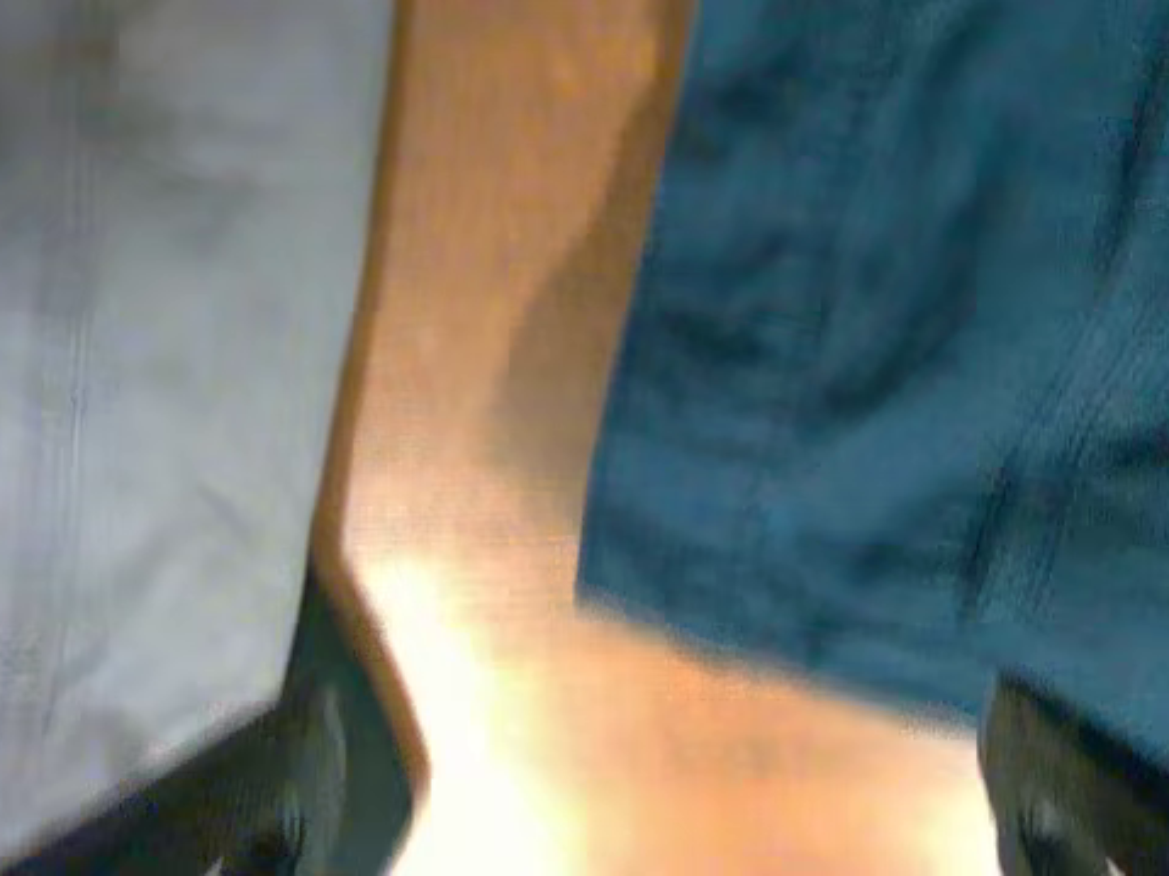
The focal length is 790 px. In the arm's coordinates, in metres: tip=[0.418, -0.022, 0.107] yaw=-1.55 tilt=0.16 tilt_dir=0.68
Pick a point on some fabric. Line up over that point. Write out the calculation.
Fabric: at (1024, 427)
Where the gripper would land: (707, 437)
Gap right in the image: about 0.075 m
Gap up in the image: about 0.005 m
Image right, in the arm's axes = (cos(yaw), sin(yaw)) = (cos(-1.55), sin(-1.55)) = (0.021, -1.000)
Image up, in the arm's axes = (-sin(yaw), cos(yaw)) = (1.000, 0.021)
Move = gap right * image right + gap up * image up = 0.075 * (0.021, -1.000) + 0.005 * (1.000, 0.021) = (0.007, -0.075) m
Goal = tip + move = (0.418, -0.022) + (0.007, -0.075) = (0.425, -0.097) m
Length of the move = sqrt(0.007^2 + (-0.075)^2) = 0.075 m
Lined up before the move (within 0.02 m)? 0.075 >= 0.02, so no
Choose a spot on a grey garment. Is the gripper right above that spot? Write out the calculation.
Grey garment: at (132, 142)
Where the gripper would land: (707, 437)
Gap right in the image: about -0.122 m
Gap up in the image: about 0.068 m
Image right, in the arm's axes = (cos(yaw), sin(yaw)) = (cos(-1.55), sin(-1.55)) = (0.021, -1.000)
Image up, in the arm's axes = (-sin(yaw), cos(yaw)) = (1.000, 0.021)
Move = gap right * image right + gap up * image up = -0.122 * (0.021, -1.000) + 0.068 * (1.000, 0.021) = (0.065, 0.123) m
Goal = tip + move = (0.418, -0.022) + (0.065, 0.123) = (0.483, 0.101) m
Length of the move = sqrt(0.065^2 + 0.123^2) = 0.139 m
Lined up (within 0.02 m)? 0.139 >= 0.02, so no
